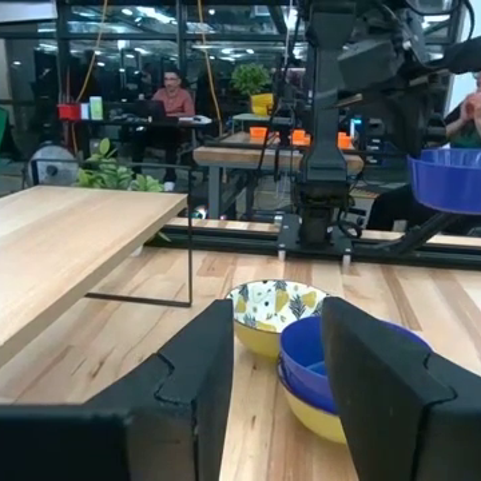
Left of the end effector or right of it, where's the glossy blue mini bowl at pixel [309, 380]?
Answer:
Right.
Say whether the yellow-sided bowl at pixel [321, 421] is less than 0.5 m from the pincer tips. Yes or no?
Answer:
Yes.
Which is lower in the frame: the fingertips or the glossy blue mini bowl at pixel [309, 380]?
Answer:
The glossy blue mini bowl at pixel [309, 380].
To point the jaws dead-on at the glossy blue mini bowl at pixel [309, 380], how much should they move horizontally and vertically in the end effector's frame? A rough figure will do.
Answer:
Right 1 in and down 5 in.
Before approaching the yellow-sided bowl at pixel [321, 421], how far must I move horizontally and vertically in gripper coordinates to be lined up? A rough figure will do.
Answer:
Right 2 in and down 7 in.
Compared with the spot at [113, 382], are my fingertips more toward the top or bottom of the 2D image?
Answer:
Top.
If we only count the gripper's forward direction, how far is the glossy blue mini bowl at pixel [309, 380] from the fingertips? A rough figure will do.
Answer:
6 in.
